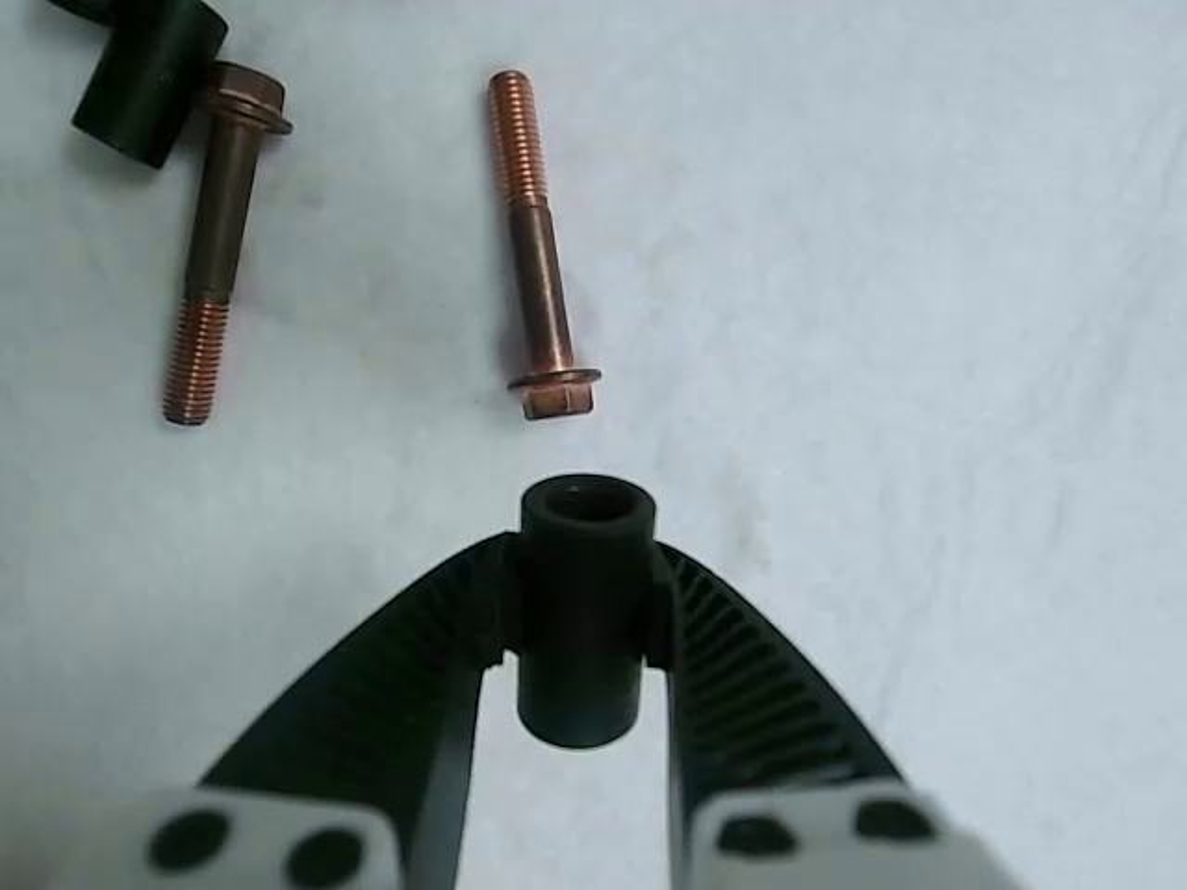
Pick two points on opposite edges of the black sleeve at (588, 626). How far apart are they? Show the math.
Physical size ≈ 4.4 cm
Edge pixels: (588, 475), (588, 748)
Size in pixels = 748 − 475 = 273 px
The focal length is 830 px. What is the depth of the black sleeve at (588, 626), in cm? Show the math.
Distance = focal length × physical size ÷ size in pixels = 830 × 4.4 ÷ 273 = 13.4 cm
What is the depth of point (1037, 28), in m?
0.19
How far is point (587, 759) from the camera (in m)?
0.20
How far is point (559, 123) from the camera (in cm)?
18.7
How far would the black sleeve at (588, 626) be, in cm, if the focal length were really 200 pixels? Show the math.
Distance = focal length × physical size ÷ size in pixels = 200 × 4.4 ÷ 273 = 3.2 cm
